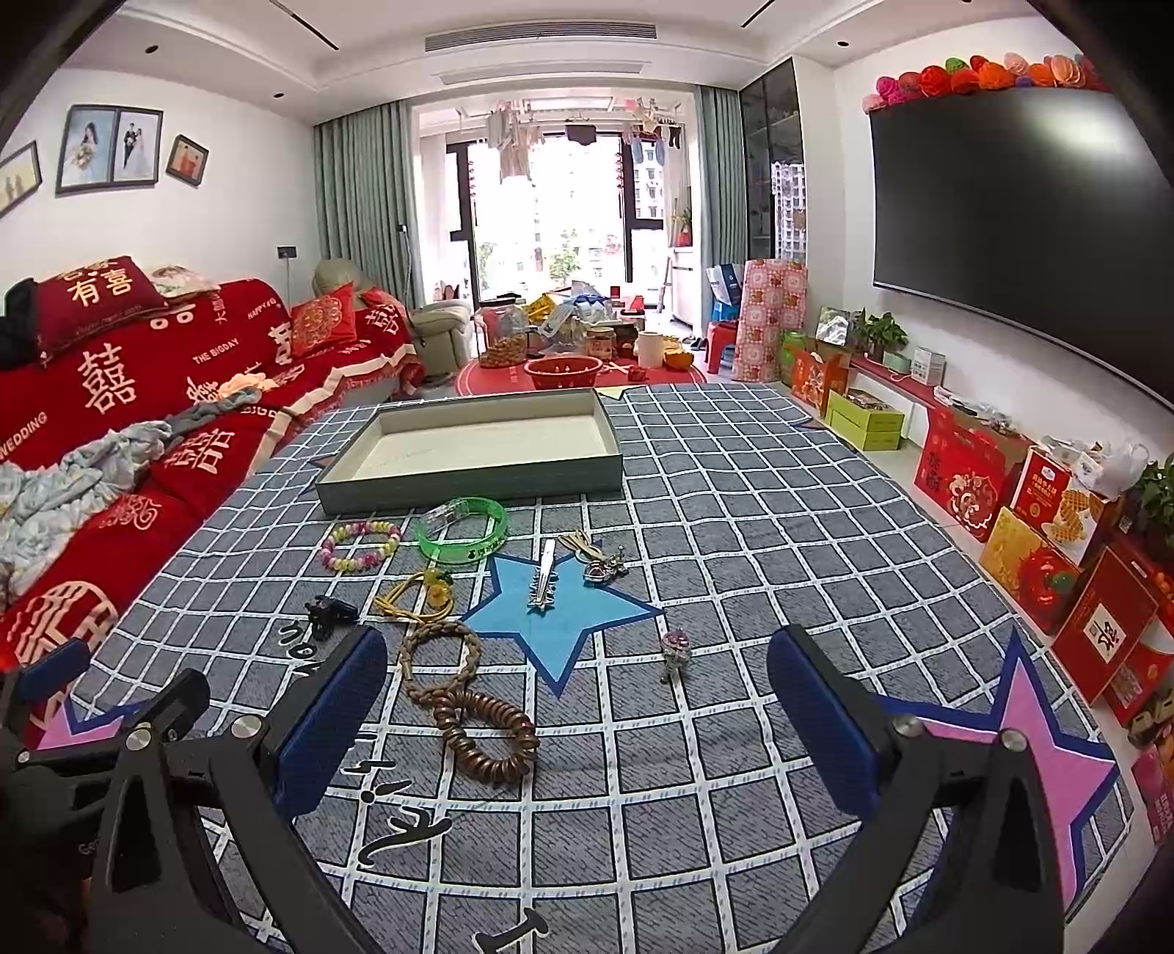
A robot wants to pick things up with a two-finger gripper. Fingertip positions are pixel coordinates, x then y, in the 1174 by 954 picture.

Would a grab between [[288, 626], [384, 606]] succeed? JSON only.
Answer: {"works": false, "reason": "blocked"}

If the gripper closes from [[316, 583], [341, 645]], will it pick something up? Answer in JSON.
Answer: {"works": true}

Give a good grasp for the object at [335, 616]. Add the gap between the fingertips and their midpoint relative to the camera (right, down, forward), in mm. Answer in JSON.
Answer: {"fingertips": [[313, 638], [346, 599]], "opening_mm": 42, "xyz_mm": [-166, 79, 268]}

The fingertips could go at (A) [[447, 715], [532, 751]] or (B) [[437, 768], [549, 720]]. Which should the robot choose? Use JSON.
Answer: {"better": "B", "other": "too_narrow"}

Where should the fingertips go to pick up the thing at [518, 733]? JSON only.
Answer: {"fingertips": [[448, 690], [544, 787]]}

